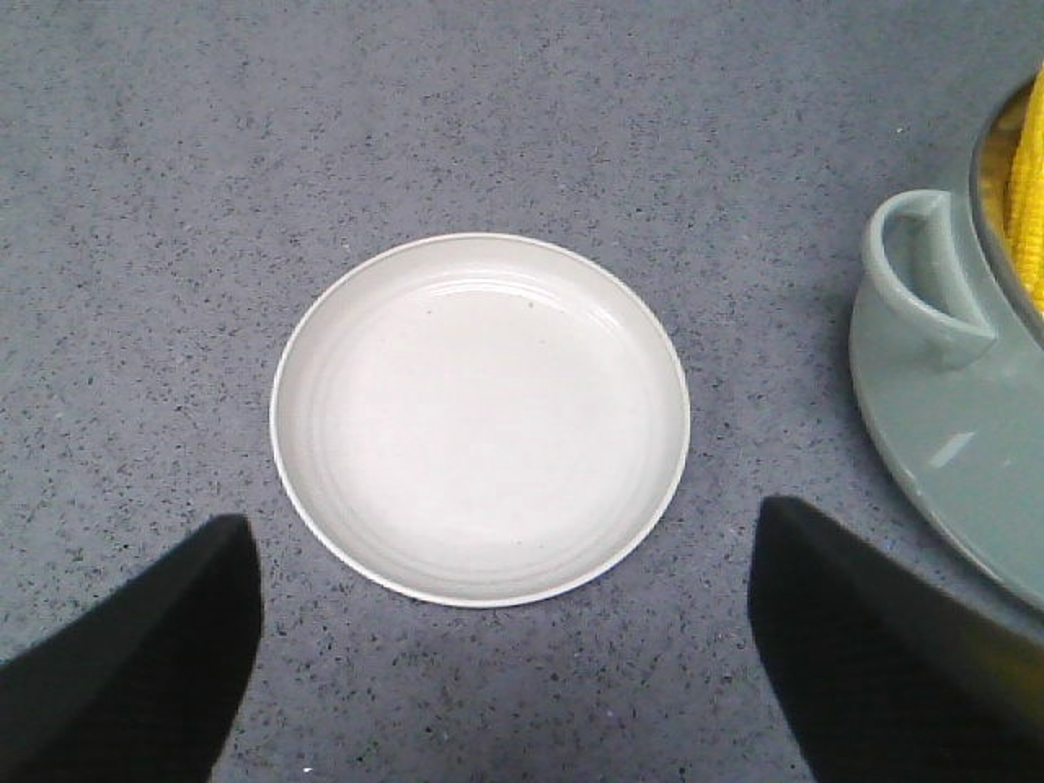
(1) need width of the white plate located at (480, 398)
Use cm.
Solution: 19.3
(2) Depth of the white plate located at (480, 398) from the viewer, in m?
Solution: 0.403
